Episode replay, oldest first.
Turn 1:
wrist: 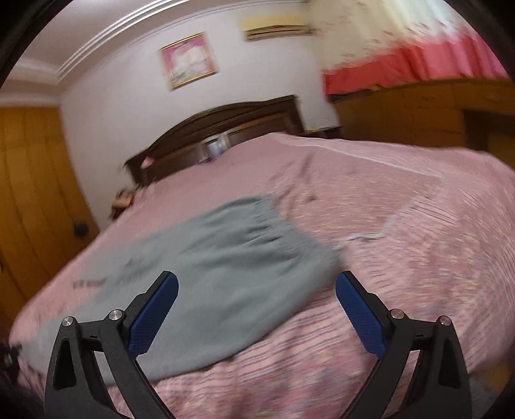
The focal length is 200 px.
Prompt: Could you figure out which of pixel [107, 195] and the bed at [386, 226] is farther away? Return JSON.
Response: {"value": "pixel [107, 195]"}

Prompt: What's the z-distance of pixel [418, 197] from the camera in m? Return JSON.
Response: {"value_m": 0.233}

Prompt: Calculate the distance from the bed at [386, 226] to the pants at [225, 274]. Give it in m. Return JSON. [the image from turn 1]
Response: {"value_m": 0.206}

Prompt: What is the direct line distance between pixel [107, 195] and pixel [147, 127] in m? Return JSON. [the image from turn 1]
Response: {"value_m": 1.061}

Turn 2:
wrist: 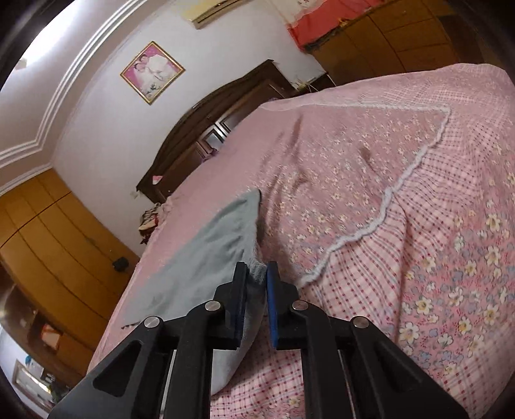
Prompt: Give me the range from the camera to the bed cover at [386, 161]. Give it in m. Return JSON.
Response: {"value_m": 0.192}

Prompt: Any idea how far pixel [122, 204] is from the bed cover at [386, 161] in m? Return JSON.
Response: {"value_m": 2.874}

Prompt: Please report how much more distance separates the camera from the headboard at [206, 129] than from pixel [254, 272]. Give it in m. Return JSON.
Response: {"value_m": 1.887}

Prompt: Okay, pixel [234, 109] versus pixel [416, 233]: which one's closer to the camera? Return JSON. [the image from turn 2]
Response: {"value": "pixel [416, 233]"}

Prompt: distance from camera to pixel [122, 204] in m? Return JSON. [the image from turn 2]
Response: {"value_m": 2.252}

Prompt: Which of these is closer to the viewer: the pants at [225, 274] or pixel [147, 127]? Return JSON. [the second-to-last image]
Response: {"value": "pants at [225, 274]"}

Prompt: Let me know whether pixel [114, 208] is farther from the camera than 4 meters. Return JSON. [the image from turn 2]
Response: {"value": false}

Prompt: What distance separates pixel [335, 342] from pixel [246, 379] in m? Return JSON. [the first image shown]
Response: {"value_m": 0.075}

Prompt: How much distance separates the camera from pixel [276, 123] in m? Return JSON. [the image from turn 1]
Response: {"value_m": 2.124}

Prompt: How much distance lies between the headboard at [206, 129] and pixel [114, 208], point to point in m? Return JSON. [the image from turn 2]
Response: {"value_m": 1.673}

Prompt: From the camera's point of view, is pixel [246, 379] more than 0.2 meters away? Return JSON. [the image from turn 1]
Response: {"value": false}

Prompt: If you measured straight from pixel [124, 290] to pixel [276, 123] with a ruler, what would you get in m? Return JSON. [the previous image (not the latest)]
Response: {"value_m": 2.260}

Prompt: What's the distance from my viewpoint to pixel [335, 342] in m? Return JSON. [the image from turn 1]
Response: {"value_m": 0.117}

